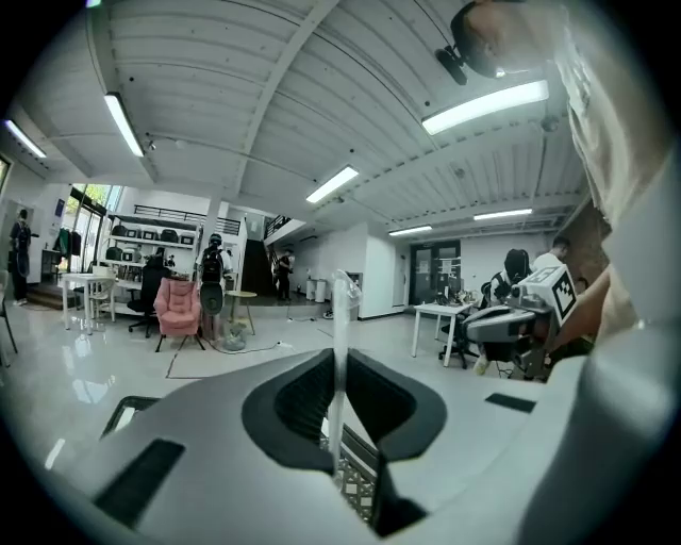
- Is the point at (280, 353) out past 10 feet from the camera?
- no
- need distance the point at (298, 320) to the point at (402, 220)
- 12.9 feet
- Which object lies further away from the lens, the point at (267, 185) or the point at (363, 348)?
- the point at (267, 185)
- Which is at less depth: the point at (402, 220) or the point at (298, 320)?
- the point at (298, 320)
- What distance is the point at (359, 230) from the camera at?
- 15.1 feet
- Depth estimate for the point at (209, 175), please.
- 7.7 feet
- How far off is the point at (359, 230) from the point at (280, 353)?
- 12.3 feet
